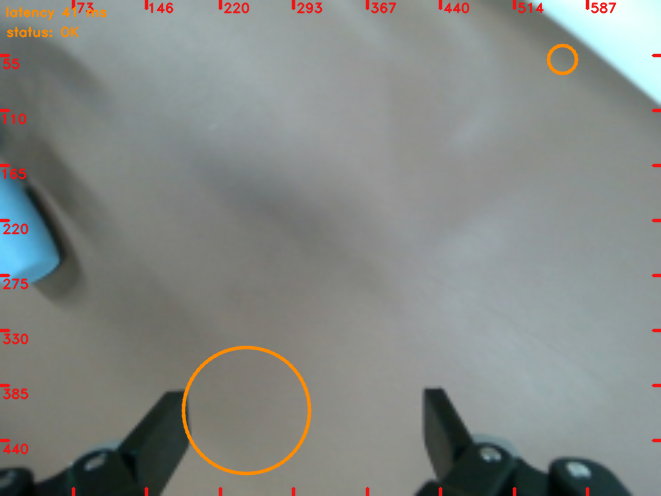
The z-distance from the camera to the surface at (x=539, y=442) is 36.4 cm.
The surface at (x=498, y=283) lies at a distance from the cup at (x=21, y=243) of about 46.6 cm.
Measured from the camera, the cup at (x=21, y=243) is 39.4 cm away.
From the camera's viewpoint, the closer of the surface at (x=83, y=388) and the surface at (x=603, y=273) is the surface at (x=603, y=273).
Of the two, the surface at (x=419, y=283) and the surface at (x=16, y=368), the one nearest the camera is the surface at (x=419, y=283).
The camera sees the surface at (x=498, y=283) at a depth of 36.9 cm.
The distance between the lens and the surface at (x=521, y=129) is 36.6 cm.
